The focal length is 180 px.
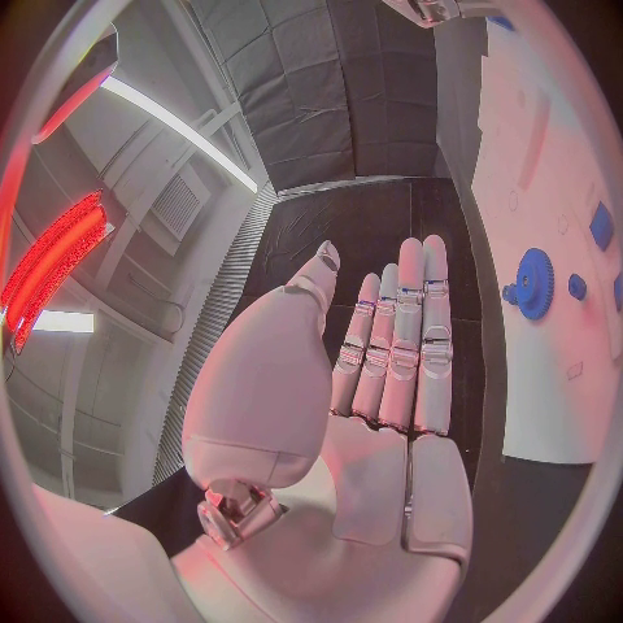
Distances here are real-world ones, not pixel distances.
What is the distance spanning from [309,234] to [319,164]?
1.353 feet

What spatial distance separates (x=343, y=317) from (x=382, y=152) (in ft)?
2.67

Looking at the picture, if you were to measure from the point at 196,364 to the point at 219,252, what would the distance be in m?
0.93

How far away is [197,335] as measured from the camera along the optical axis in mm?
1288

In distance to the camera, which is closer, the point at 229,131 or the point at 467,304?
the point at 467,304

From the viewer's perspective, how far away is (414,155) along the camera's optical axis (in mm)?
756

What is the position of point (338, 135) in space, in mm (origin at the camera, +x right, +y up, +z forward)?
(135, 825, 829)

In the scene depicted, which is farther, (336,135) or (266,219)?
(266,219)

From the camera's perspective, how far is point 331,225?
964 mm

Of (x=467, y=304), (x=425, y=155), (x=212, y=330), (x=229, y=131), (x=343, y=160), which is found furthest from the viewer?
(x=229, y=131)

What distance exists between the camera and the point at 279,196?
52.20 inches

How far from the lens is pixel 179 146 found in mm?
1042

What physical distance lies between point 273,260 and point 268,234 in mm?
237

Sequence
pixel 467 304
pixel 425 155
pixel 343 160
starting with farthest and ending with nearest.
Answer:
pixel 343 160 → pixel 425 155 → pixel 467 304

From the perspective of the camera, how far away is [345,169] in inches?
38.78

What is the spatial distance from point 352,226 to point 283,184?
27.06 inches

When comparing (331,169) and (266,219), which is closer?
(331,169)

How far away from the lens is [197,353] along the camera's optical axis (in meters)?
1.21

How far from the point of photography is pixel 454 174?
0.952 feet

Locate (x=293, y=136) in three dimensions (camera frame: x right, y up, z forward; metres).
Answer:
(-0.131, 0.887, 0.903)

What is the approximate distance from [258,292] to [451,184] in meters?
1.26

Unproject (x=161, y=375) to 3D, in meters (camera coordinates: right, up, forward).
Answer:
(-1.605, -0.530, 1.395)

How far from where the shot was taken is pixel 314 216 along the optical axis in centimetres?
105.2
